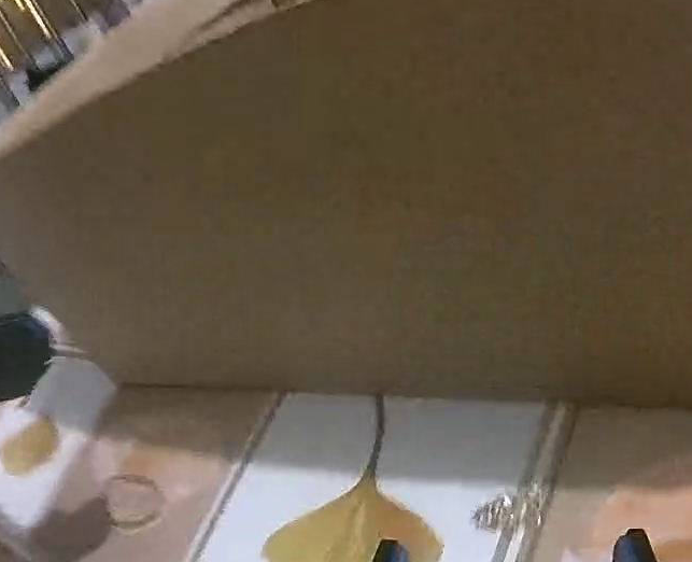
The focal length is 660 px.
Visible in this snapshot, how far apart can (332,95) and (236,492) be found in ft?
0.414

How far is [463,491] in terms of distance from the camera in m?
0.152

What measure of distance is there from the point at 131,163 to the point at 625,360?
12.2 cm

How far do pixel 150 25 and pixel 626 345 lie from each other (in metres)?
0.260

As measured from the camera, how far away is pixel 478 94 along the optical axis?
0.101m

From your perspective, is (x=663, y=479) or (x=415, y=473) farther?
(x=415, y=473)

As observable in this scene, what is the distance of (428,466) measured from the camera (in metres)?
0.163

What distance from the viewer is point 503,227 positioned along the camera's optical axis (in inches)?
4.78

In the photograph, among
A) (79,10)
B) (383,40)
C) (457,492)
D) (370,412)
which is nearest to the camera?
(383,40)

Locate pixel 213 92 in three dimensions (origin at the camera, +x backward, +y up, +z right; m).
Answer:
(-0.124, 0.037, -0.027)

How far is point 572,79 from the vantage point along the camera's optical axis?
9.2cm

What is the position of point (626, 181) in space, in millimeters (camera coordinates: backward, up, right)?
(-101, 18, 45)

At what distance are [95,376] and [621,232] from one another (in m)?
0.252

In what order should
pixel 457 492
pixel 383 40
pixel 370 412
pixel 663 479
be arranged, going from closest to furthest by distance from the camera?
pixel 383 40 < pixel 663 479 < pixel 457 492 < pixel 370 412

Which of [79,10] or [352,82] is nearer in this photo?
[352,82]

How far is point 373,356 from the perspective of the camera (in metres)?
0.174

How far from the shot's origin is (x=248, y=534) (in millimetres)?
177

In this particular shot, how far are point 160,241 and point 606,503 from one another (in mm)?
129

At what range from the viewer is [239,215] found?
0.151m

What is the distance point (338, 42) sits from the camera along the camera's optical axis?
0.105 meters

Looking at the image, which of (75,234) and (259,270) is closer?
(259,270)

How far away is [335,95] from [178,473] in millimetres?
147

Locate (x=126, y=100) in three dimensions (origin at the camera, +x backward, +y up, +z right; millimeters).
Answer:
(-135, 40, -49)
